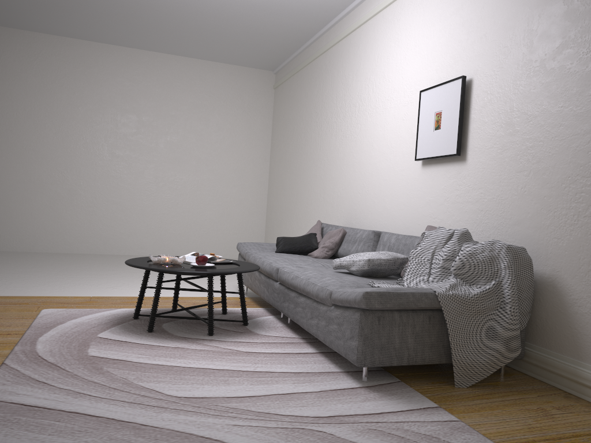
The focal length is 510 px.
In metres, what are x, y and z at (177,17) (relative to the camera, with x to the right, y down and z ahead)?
(-1.75, -2.59, 6.47)

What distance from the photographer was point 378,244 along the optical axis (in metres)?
4.19

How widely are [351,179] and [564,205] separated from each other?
291cm

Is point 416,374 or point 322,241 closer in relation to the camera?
point 416,374

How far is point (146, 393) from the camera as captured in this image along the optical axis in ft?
7.50

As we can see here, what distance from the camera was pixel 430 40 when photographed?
4216 mm

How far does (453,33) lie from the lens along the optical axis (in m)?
3.91

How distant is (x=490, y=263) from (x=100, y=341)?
2.32m

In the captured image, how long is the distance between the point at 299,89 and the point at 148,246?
3420mm

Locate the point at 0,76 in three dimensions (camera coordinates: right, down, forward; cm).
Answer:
(-451, -209, 732)

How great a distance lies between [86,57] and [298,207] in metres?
3.96

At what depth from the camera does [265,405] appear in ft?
7.35

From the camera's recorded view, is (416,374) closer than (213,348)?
Yes

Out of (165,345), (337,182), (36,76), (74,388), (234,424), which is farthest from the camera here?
(36,76)

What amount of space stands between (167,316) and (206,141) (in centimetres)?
513

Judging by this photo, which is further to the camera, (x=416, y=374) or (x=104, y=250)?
(x=104, y=250)

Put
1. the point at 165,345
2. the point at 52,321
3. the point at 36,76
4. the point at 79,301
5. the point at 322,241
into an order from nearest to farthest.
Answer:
1. the point at 165,345
2. the point at 52,321
3. the point at 79,301
4. the point at 322,241
5. the point at 36,76

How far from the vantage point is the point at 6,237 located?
7.43 meters

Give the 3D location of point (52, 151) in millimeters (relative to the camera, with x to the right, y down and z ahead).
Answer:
(-3907, -1049, 7591)

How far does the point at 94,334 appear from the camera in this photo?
10.5ft

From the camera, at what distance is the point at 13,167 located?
292 inches

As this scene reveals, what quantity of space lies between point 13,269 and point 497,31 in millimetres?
5513

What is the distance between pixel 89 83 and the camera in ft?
25.3
